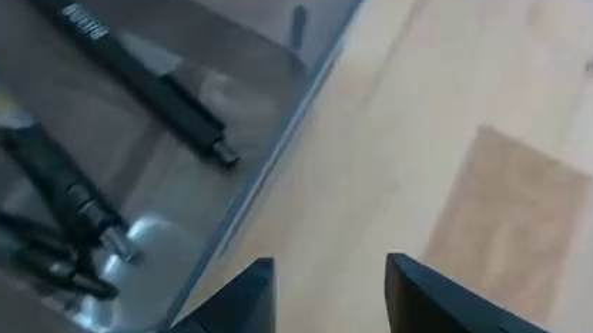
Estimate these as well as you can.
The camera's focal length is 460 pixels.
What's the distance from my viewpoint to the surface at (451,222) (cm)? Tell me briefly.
The camera is separated from the surface at (451,222) by 17.1 centimeters.
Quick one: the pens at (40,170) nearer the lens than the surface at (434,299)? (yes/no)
no
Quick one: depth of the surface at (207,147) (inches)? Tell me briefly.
From the viewpoint of this photo, the surface at (207,147) is 6.4 inches away.
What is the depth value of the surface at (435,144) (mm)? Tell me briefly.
The surface at (435,144) has a depth from the camera of 182 millimeters.
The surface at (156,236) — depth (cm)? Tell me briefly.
The surface at (156,236) appears at a camera distance of 15.3 centimeters.
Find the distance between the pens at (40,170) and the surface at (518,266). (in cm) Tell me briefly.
The distance of the pens at (40,170) from the surface at (518,266) is about 16.9 centimeters.
